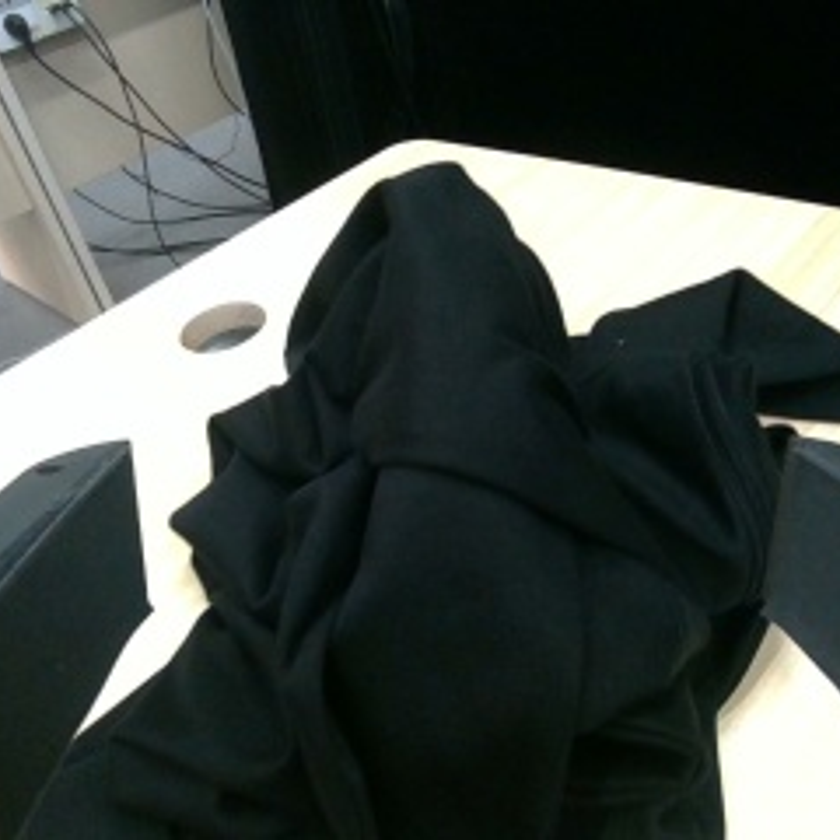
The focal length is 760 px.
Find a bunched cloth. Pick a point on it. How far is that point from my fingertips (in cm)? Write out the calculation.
Where the fingertips would meet: at (459, 471), depth ≈ 11.4 cm
Bunched cloth: at (477, 526), depth ≈ 17.7 cm
Ahead = object depth − fingertip depth = 17.7 − 11.4 = 6.3 cm
Right of the fingertips ≈ 1.0 cm
Down from the fingertips ≈ 1.7 cm
Distance = √(ahead² + right² + down²) = √(6.3² + 1.0² + 1.7²) = 6.6 cm
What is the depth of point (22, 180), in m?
1.48
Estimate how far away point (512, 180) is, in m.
0.51
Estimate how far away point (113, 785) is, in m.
0.21
